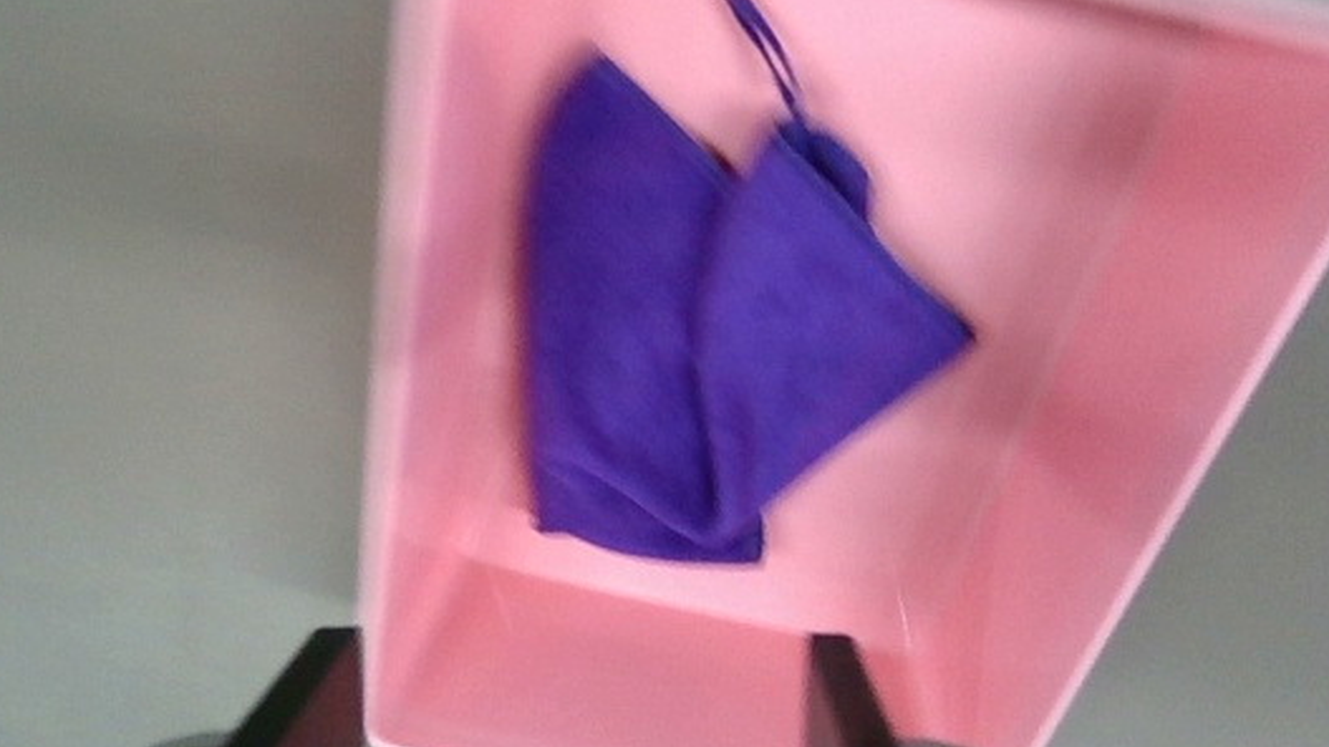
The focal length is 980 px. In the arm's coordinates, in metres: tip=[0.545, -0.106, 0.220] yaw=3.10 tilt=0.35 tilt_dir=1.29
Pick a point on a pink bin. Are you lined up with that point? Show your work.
Pink bin: pixel (419, 213)
Spot straight below the gripper: (671, 222)
Gap right in the picture ≈ -0.066 m
Gap up in the picture ≈ 0.031 m
Picture right, in the arm's axes = (cos(yaw), sin(yaw)) = (cos(3.10), sin(3.10)) = (-0.999, 0.042)
Picture up, in the arm's axes = (-sin(yaw), cos(yaw)) = (-0.042, -0.999)
Move = gap right * picture right + gap up * picture up = -0.066 * (-0.999, 0.042) + 0.031 * (-0.042, -0.999) = (0.065, -0.034) m
Goal = tip + move = (0.545, -0.106) + (0.065, -0.034) = (0.610, -0.140) m
Length of the move = sqrt(0.065^2 + (-0.034)^2) = 0.073 m
Lined up (within 0.02 m)? 0.073 >= 0.02, so no
